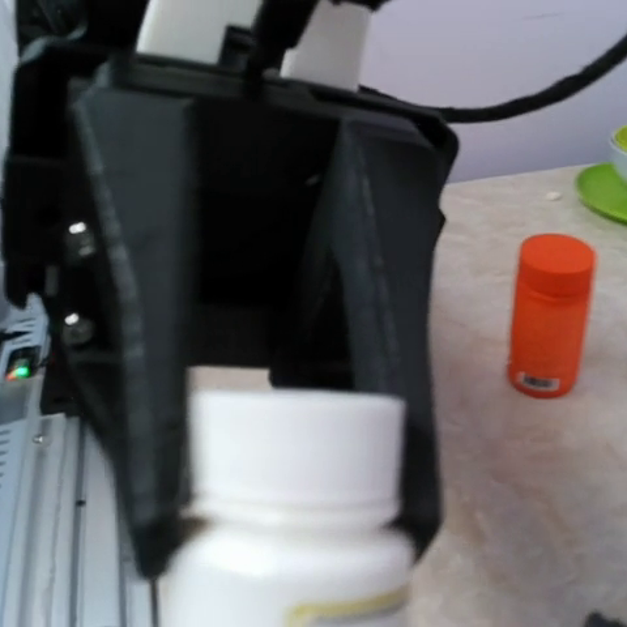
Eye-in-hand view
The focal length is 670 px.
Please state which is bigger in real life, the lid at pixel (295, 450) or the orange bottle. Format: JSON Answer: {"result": "orange bottle"}
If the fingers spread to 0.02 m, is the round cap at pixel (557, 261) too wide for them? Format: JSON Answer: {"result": true}
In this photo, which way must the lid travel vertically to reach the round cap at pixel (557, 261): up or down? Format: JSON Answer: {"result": "up"}
